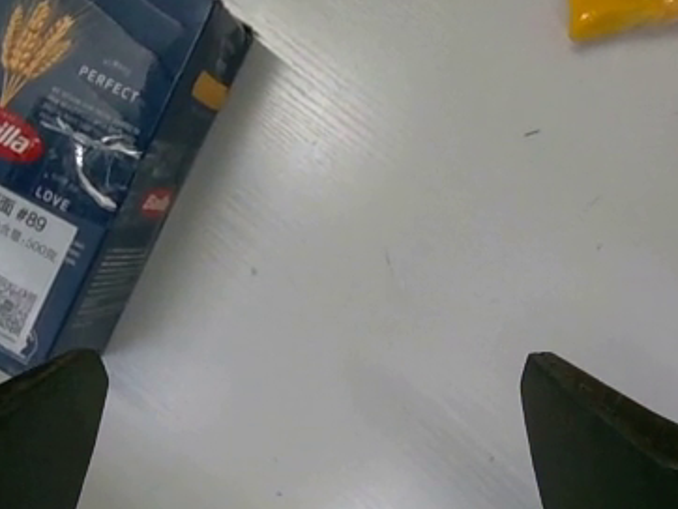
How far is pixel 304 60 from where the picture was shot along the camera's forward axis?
0.388m

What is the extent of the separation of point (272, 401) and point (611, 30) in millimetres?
255

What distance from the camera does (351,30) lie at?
38.4cm

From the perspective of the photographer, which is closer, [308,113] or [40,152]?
[40,152]

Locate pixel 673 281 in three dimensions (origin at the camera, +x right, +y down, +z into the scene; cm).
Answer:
(17.0, 1.4, 37.2)

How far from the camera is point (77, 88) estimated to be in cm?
32.9

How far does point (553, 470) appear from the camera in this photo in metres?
0.128

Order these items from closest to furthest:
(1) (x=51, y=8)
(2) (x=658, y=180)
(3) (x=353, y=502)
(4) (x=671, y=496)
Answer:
(4) (x=671, y=496)
(1) (x=51, y=8)
(2) (x=658, y=180)
(3) (x=353, y=502)

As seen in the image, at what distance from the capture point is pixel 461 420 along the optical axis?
0.387 metres

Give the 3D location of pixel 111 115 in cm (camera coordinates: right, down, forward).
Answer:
(-10.1, -6.2, 32.8)

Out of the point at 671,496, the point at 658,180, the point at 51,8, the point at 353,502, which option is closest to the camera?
the point at 671,496

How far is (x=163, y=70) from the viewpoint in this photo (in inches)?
12.77

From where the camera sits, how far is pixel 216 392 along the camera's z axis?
40.1 cm

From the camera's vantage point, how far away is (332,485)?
39.6cm

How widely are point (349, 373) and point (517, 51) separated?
188 millimetres

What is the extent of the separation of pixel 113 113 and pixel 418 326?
0.604 ft

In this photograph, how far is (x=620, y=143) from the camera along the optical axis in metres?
0.372

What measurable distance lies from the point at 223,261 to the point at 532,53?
19.3 cm

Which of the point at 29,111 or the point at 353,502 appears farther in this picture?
the point at 353,502

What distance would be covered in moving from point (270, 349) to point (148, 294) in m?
0.073

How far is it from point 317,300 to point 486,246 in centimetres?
9.3

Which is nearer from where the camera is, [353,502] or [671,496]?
[671,496]

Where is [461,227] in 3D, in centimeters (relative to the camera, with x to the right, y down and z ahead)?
(6.4, -1.4, 38.2)
